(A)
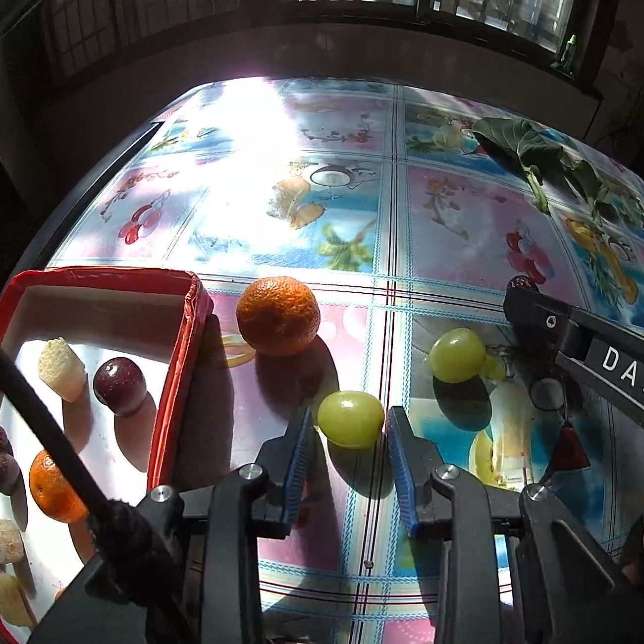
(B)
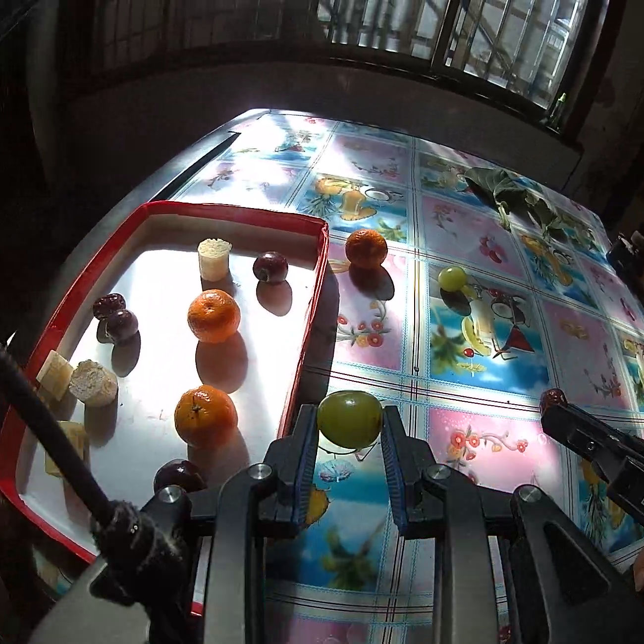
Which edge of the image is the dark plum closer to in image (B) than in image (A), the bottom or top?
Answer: top
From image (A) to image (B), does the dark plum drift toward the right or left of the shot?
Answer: right
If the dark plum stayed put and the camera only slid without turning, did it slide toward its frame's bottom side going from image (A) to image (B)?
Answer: yes
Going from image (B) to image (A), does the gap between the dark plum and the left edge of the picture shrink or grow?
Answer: shrink
